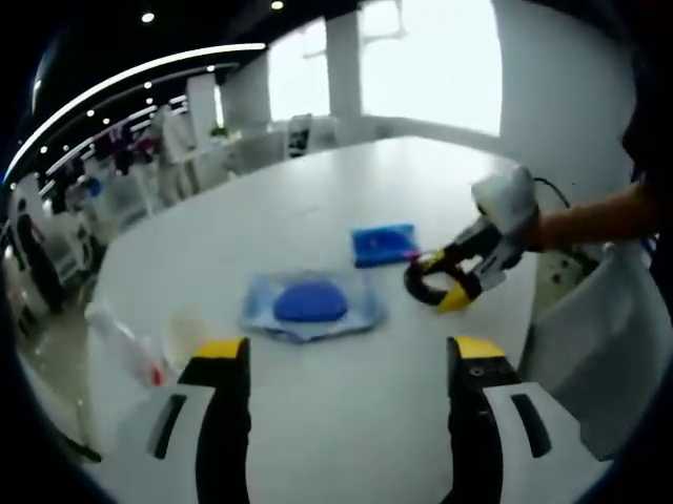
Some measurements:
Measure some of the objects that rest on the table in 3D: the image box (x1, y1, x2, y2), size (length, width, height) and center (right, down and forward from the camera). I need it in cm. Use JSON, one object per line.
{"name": "blue tissue packet", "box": [240, 270, 386, 343], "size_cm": [20.5, 11.8, 2.4], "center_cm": [-3.9, 7.8, 32.4]}

